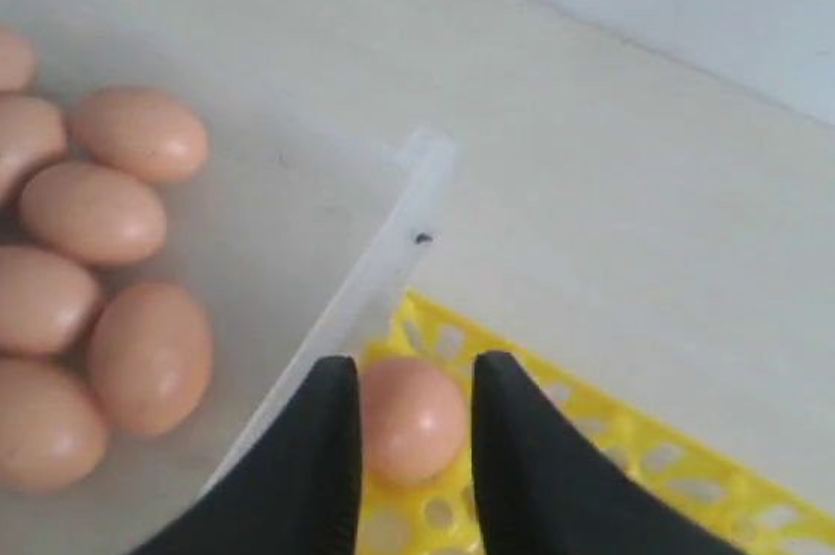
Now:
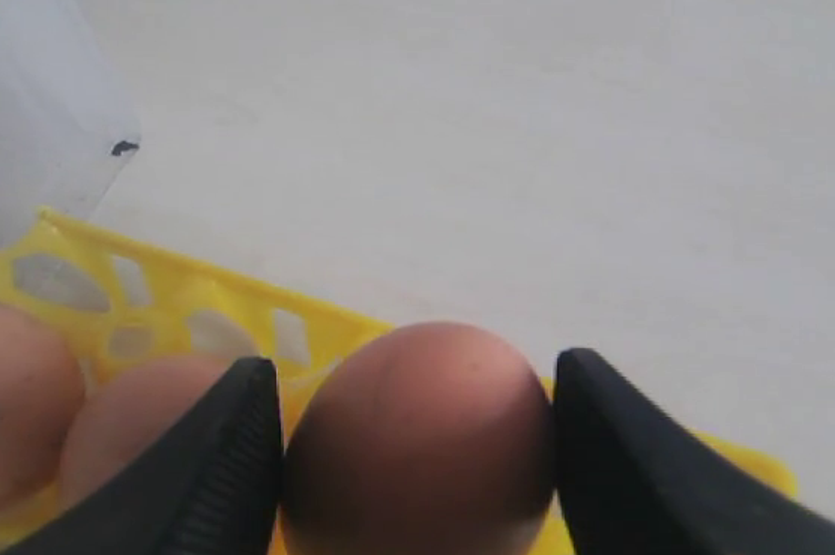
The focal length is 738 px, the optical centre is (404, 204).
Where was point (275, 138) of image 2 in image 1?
[524, 251]
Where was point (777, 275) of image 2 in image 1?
out of view
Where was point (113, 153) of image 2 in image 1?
[416, 242]
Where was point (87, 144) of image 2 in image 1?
[408, 235]
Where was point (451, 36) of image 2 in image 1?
[648, 196]
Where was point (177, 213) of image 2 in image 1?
[459, 294]
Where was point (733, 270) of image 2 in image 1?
[829, 410]
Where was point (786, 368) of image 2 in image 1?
out of view
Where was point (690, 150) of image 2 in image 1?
[808, 317]
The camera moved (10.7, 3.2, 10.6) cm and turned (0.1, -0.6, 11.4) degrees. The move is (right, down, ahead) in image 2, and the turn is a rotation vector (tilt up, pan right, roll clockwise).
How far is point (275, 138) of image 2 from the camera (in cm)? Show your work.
Same point in image 1: (524, 251)
Lens distortion: small
Corrected for the turn = (524, 251) rotated by (-0.1, 0.6, -11.4) degrees = (539, 227)
Disparity in x = 539 - 275 = 264 px
Pixels from centre = 539 - 404 = 135 px
Depth = (focal length · move right - pixels from centre · move ahead) / disparity = (738 · 10.7 - 135 · 10.6) / 264 = (7896.6 - 1431) / 264 = 6465.6 / 264 = 24.5 cm
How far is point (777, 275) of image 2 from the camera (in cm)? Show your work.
Same point in image 1: out of view, so can't triangulate
Depth by eye ≈ 22.2 cm
